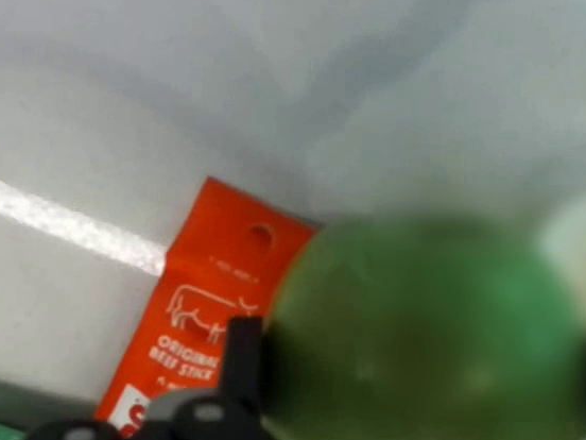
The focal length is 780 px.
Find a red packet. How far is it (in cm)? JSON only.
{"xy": [237, 247], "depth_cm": 18.6}
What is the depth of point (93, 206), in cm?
19.0
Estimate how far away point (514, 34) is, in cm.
17.3
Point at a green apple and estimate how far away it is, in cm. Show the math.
Location: (430, 382)
Edge pixels: (274, 372), (585, 372)
Apparent size = 585 - 274 = 311 px
True size ~ 5.7 cm
Depth = focal length * true size / apparent size = 780 * 5.7 / 311 = 14.3 cm
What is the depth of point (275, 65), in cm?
17.7
